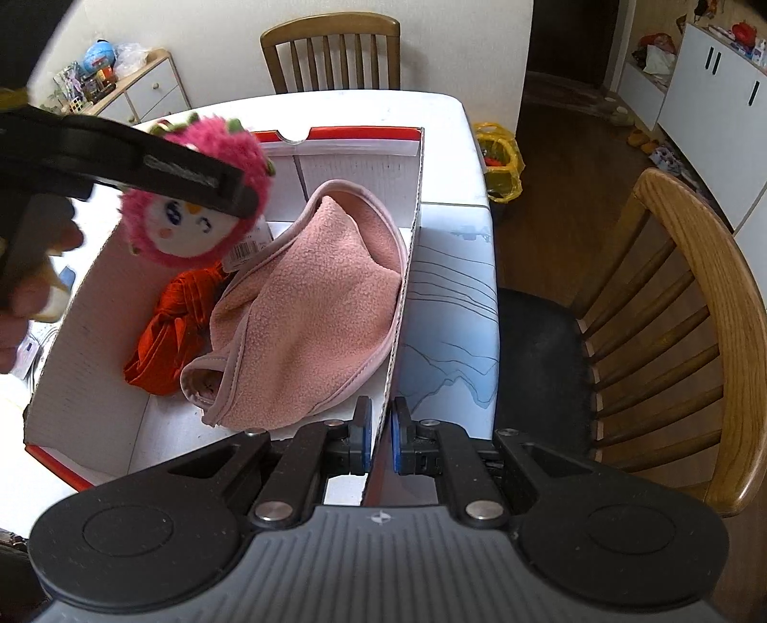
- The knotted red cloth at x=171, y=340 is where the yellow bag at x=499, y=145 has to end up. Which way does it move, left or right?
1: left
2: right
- 1
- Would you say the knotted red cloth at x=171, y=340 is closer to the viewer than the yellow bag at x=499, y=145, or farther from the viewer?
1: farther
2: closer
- 2
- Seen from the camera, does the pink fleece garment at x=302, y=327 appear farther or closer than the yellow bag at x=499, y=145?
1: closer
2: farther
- 1
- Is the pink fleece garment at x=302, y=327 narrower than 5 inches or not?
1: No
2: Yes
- 2
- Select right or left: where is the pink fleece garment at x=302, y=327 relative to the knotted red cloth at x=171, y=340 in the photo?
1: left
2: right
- 2
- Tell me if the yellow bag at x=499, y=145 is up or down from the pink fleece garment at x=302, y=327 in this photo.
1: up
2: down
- 1
